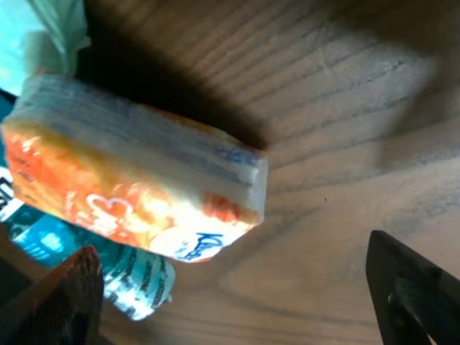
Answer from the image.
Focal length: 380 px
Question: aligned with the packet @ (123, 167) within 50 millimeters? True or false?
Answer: true

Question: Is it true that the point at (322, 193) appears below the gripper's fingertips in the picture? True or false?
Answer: False.

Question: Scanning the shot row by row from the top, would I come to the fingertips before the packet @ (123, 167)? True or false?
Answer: False.

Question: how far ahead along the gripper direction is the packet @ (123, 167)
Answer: 12 millimeters ahead.

